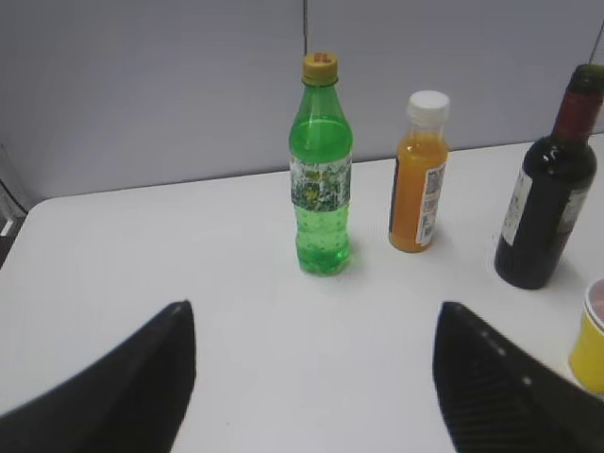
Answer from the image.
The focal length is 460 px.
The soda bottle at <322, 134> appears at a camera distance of 38.3 centimetres.
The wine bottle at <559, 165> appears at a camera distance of 37.9 centimetres.
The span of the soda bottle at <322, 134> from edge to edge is 5.2 centimetres.
